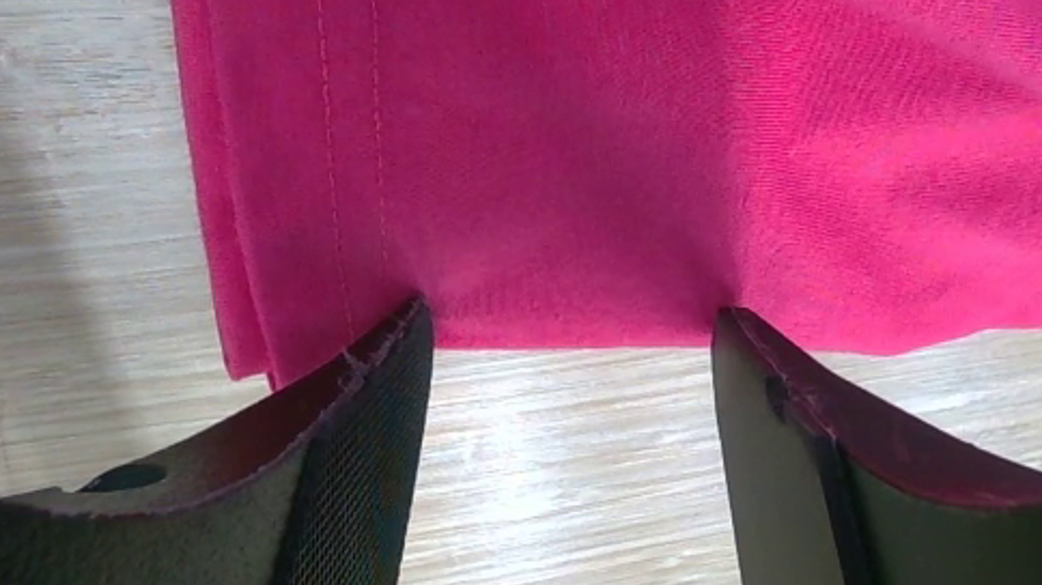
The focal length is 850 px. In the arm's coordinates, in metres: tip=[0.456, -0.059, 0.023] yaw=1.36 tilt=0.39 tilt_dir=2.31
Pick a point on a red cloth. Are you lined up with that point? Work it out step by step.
Red cloth: pixel (610, 16)
Spot straight below the gripper: (574, 310)
Gap right in the image ≈ 0.006 m
Gap up in the image ≈ 0.052 m
Image right, in the arm's axes = (cos(yaw), sin(yaw)) = (cos(1.36), sin(1.36)) = (0.209, 0.978)
Image up, in the arm's axes = (-sin(yaw), cos(yaw)) = (-0.978, 0.209)
Move = gap right × image right + gap up × image up = 0.006 × (0.209, 0.978) + 0.052 × (-0.978, 0.209) = (-0.050, 0.017) m
New position = tip + move = (0.456, -0.059) + (-0.050, 0.017) = (0.406, -0.042) m
Length of the move = √((-0.050)² + 0.017²) = 0.053 m
Lined up (within 0.02 m)? 0.053 ≥ 0.02, so no
